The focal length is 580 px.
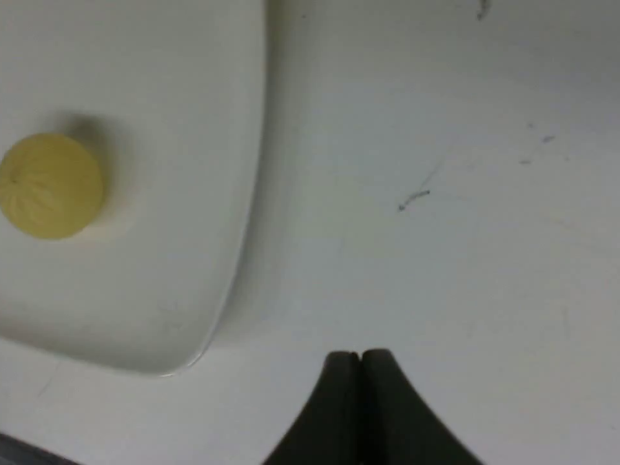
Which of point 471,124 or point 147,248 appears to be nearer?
point 471,124

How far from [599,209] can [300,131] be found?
0.460 ft

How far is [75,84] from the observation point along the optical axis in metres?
0.335

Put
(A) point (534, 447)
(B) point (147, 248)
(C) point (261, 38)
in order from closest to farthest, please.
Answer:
(A) point (534, 447) < (C) point (261, 38) < (B) point (147, 248)

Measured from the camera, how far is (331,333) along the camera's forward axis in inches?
11.09

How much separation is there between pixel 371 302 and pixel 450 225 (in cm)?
5.2

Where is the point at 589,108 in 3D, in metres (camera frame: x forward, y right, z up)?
(0.242, 0.117, 0.052)

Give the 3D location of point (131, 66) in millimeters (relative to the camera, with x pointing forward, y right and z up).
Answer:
(321, -95, 89)

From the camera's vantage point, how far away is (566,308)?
24.3 cm

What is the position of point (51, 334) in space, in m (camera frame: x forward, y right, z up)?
(0.338, -0.145, -0.058)

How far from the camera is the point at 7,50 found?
1.157 ft

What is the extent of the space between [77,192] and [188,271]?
0.221 ft

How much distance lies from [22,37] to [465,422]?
0.319 m

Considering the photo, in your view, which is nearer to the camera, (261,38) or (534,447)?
(534,447)

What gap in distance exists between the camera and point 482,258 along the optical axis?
0.256 m

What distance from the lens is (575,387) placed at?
0.791ft

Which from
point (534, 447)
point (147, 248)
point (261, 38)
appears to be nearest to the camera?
point (534, 447)

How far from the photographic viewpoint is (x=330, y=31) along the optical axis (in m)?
0.285

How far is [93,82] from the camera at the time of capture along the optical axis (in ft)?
1.083

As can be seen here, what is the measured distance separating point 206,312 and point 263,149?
0.290 ft

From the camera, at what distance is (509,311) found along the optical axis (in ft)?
0.825

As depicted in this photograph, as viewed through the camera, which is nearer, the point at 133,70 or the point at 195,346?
the point at 195,346

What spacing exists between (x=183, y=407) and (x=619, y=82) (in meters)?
0.258
